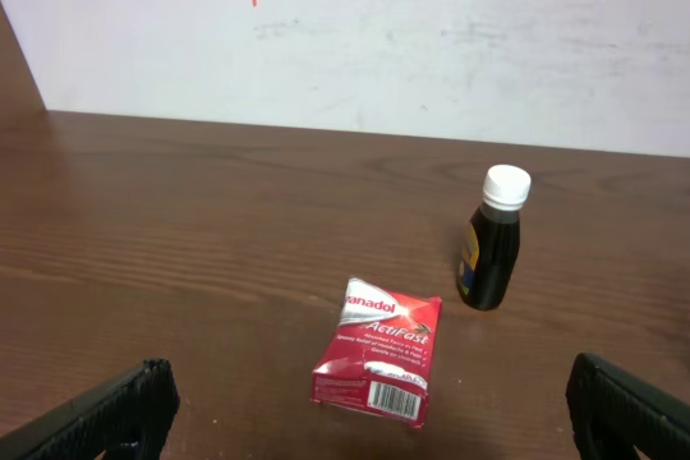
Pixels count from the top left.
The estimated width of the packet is 62 millimeters.
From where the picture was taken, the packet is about 242 millimeters away.
